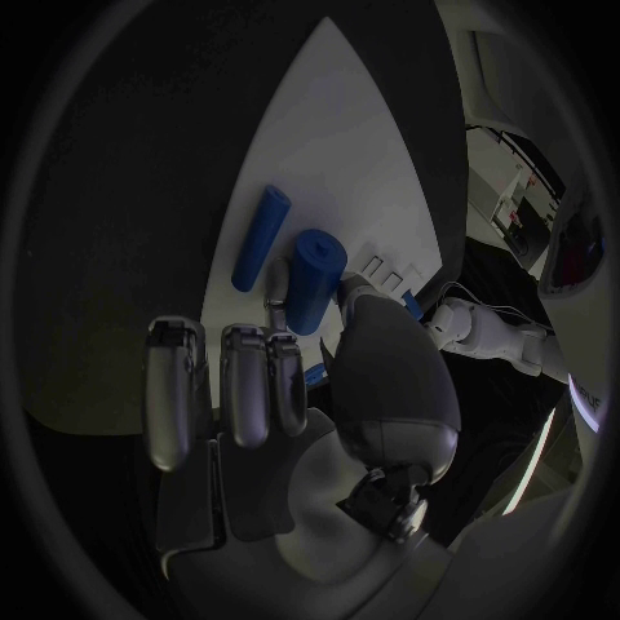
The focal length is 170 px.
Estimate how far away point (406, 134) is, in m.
0.085
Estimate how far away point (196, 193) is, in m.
0.066
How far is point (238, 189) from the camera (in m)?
0.072
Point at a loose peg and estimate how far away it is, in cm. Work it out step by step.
Location: (258, 238)
Edges: (246, 233), (271, 245)
Apparent size = √((271 − 246)² + (245 − 233)²) = 28 px
Real size ≈ 1.4 cm
Distance from the camera = focal length × real size ÷ apparent size = 170 × 1.4 ÷ 28 = 8.5 cm
